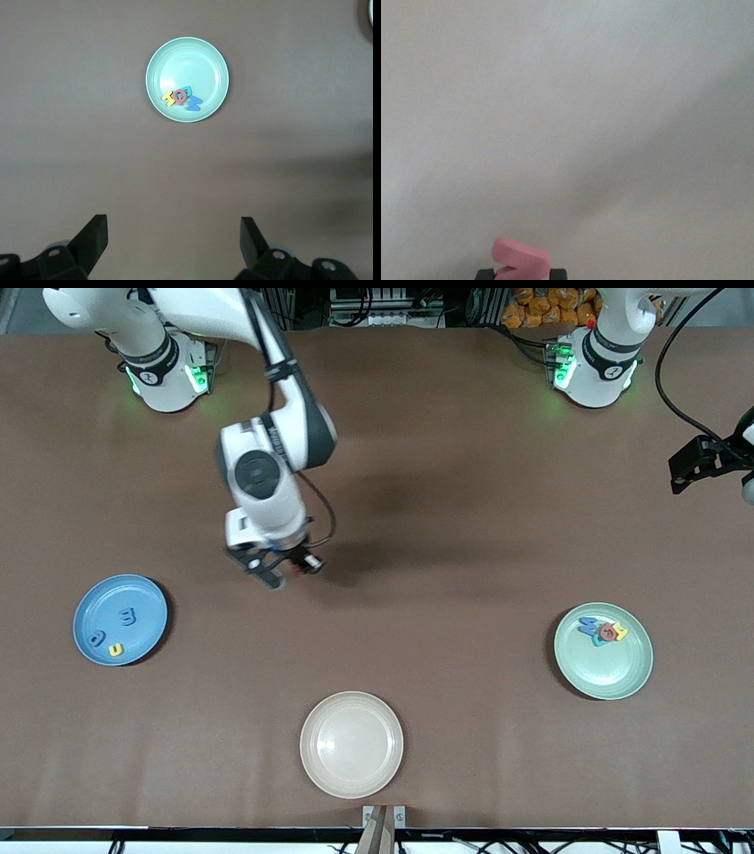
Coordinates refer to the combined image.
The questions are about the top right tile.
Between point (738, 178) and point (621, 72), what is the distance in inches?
4.26

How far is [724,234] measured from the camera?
9.97 inches

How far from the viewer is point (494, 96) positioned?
9.25 inches

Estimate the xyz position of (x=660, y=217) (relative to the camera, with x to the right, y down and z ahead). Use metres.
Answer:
(0.064, 0.053, 0.249)

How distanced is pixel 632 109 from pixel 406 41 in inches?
6.03

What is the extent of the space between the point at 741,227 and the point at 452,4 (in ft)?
0.80

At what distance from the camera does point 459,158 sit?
23.7 cm

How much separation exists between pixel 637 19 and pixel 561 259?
0.549 ft

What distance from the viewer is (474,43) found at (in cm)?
23.2

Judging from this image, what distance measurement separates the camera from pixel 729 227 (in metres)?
0.25

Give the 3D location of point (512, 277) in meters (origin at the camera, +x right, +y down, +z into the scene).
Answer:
(-0.022, 0.056, 0.144)

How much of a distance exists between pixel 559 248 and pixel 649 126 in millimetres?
103

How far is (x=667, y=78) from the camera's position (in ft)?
0.79

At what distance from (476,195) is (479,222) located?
0.02 meters

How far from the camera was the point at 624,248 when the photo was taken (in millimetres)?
249

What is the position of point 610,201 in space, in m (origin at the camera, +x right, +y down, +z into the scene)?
(0.029, 0.042, 0.246)

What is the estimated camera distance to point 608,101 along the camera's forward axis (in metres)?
0.24

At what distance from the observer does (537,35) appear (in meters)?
0.23
